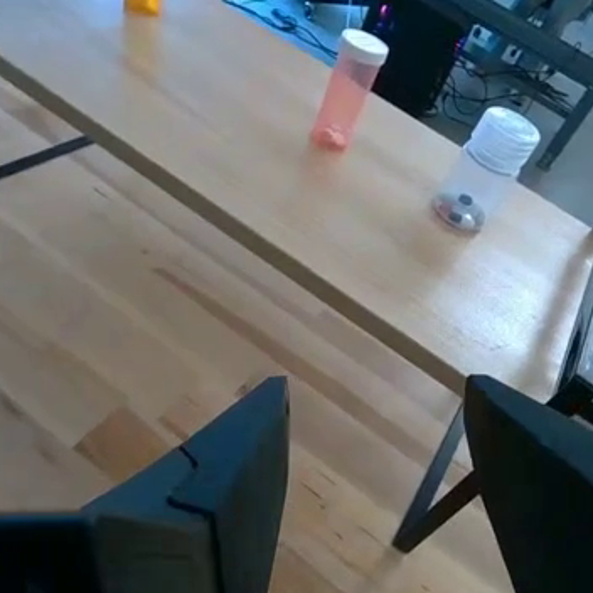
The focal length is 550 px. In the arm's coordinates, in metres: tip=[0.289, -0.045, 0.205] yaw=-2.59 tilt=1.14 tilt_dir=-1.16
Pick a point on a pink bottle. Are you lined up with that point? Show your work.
Pink bottle: pixel (363, 49)
Going straight down, the gripper lands: below the picture
Error right in the picture ≈ 0.009 m
Error up in the picture ≈ 0.229 m
Picture right, in the arm's axes = (cos(yaw), sin(yaw)) = (cos(-2.59), sin(-2.59)) = (-0.852, -0.524)
Picture up, in the arm's axes = (-sin(yaw), cos(yaw)) = (0.524, -0.852)
Move = error right × picture right + error up × picture up = 0.009 × (-0.852, -0.524) + 0.229 × (0.524, -0.852) = (0.112, -0.200) m
Goal = tip + move = (0.289, -0.045) + (0.112, -0.200) = (0.401, -0.245) m
Length of the move = √(0.112² + (-0.200)²) = 0.229 m
Lined up (within 0.02 m)? 0.229 ≥ 0.02, so no
